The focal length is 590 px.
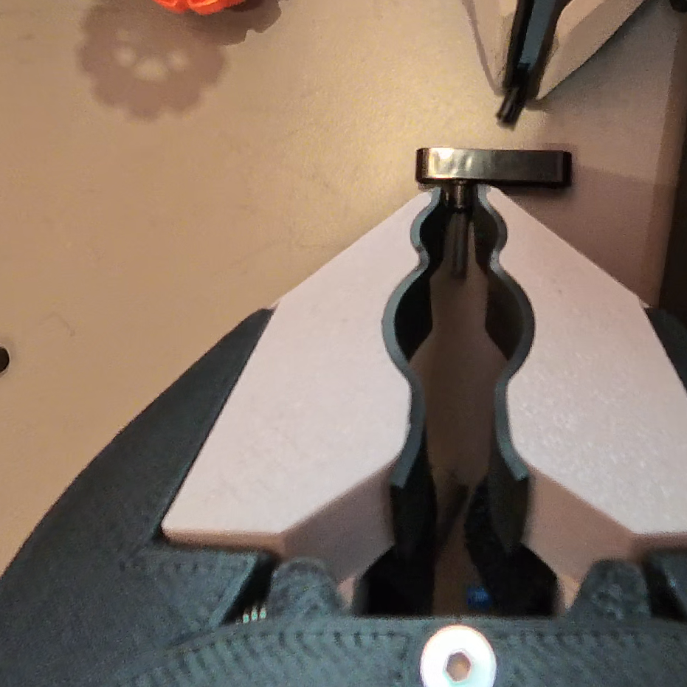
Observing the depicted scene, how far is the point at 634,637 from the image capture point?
5.1cm

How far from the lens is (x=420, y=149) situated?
14.6 cm

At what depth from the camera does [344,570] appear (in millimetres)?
77

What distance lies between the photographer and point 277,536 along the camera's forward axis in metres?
0.069

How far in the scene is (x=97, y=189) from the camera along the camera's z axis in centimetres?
17.1

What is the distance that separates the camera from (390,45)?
15.1cm

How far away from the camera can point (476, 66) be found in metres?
0.145
